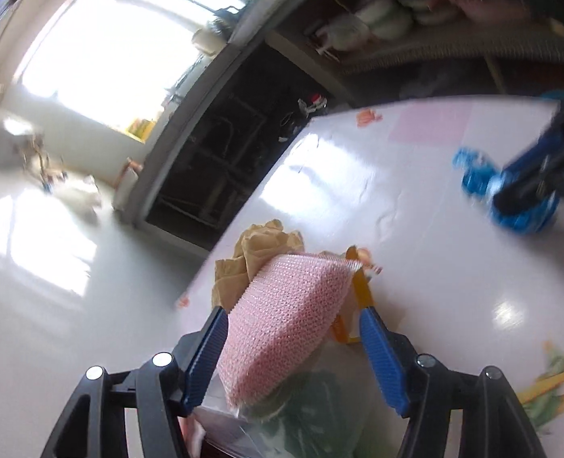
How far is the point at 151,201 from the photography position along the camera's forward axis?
3.216 ft

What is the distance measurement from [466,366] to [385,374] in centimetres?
8.2

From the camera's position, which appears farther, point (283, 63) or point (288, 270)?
point (283, 63)

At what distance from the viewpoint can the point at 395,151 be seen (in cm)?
23.3

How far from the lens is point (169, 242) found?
42.11 inches

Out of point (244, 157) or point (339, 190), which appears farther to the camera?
point (244, 157)

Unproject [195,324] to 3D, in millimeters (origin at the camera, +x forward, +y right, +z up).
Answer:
(446, -174, -186)

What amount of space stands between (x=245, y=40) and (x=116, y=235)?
929mm

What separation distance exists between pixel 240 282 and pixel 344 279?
0.095 meters

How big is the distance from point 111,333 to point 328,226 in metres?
0.495

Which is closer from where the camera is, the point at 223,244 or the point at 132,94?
the point at 223,244

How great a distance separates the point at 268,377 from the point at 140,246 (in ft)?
3.089

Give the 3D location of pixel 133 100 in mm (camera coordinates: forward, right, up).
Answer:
(1239, -959, 855)

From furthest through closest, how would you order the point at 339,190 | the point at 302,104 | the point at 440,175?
the point at 302,104, the point at 339,190, the point at 440,175

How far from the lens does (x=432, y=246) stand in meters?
0.158

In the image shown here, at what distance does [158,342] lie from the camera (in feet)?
1.583

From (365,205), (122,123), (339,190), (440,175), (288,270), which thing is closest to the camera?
(288,270)

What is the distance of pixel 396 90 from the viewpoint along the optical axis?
0.946 m

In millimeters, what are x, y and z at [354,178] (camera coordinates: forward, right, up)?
(268, 81, 58)

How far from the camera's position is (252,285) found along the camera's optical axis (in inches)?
6.72

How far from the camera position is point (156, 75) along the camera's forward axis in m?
1.241

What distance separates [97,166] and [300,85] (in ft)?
4.304

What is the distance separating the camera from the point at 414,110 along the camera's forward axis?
0.234 metres
